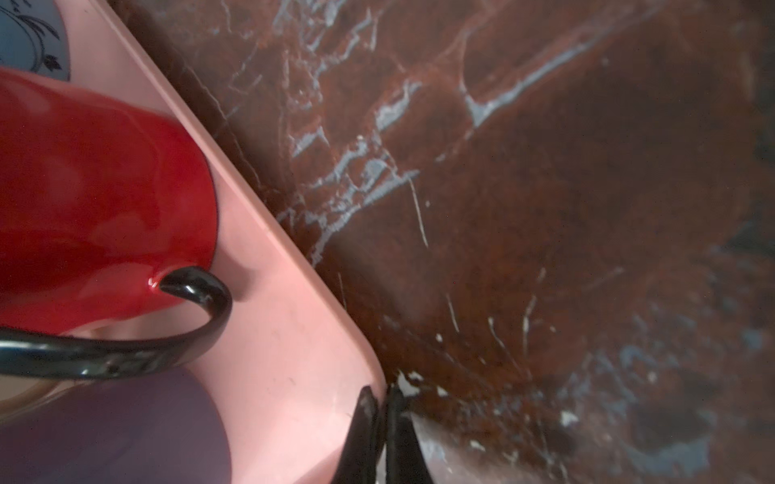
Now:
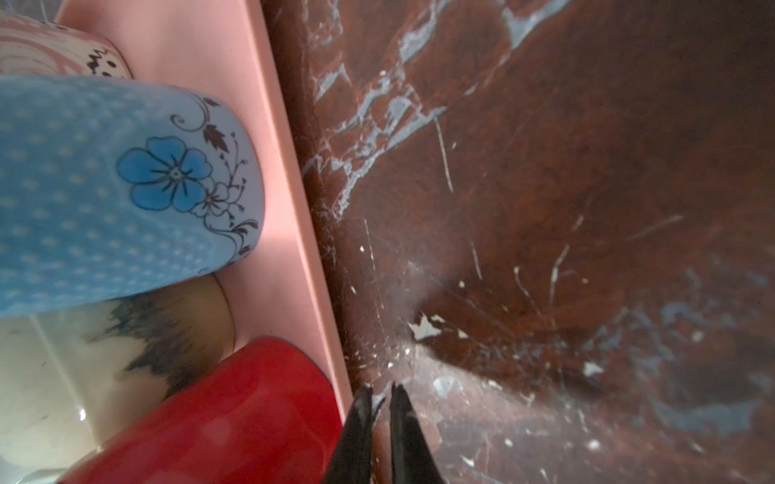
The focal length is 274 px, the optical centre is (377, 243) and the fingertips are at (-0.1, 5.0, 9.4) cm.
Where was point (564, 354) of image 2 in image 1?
[541, 404]
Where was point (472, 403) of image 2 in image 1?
[455, 470]
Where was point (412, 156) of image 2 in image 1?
[388, 213]
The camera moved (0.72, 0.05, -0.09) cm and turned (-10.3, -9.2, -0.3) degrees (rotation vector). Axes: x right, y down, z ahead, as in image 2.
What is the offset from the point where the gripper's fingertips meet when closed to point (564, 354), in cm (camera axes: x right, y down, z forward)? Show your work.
In image 1: (541, 404)
Lens distortion: small, but non-square pixels can throw off triangulation
Depth by eye ≈ 8.2 cm
Right of the camera ≈ 5.6 cm
Down from the camera ≈ 3.1 cm
From the fingertips = (right, down, depth) − fingertips = (5.6, 3.1, 8.2) − (-0.1, 5.0, 9.4) = (5.7, -1.9, -1.2) cm
Between the fingers? no
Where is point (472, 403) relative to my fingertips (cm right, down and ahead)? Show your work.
In image 1: (455, 470)
Lens distortion: small
Without the rotation = (455, 470) rotated by (10.3, 9.2, 0.3) degrees = (491, 407)
Disparity in x = 491 − 472 = 19 px
Pixels from centre = 491 − 377 = 114 px
Depth = (focal length × move right − pixels from centre × move ahead) / disparity = (274 × 0.72 − 114 × (-0.09)) / 19 = (197.28 − (-10.26)) / 19 = 207.54 / 19 = 10.9 cm
Right of the camera ≈ 3.8 cm
Down from the camera ≈ 6.0 cm
From the fingertips = (right, down, depth) − fingertips = (3.8, 6.0, 10.9) − (-0.1, 5.0, 9.4) = (3.9, 1.0, 1.5) cm
Between the fingers? maybe
